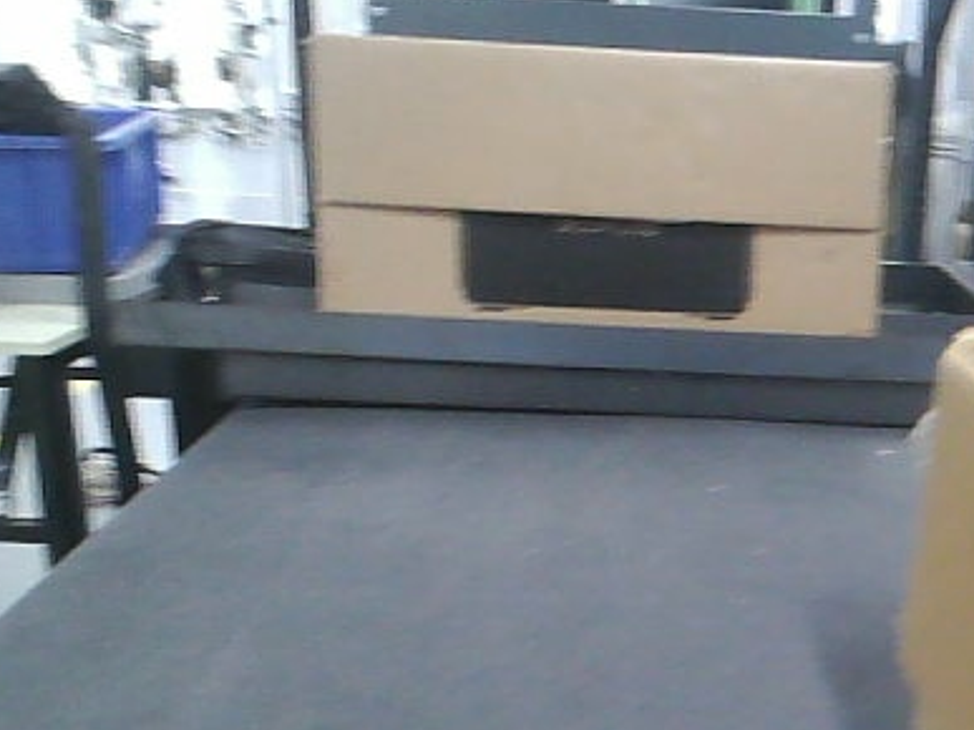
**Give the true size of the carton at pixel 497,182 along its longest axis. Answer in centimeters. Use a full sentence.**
The longest visible dimension of the carton at pixel 497,182 is 44.7 cm.

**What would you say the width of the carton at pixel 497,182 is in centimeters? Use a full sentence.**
From the image, the width of the carton at pixel 497,182 is estimated at 20.4 cm.

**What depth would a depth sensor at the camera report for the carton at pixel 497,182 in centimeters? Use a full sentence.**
The camera's distance to the carton at pixel 497,182 comes out to 96.8 cm.

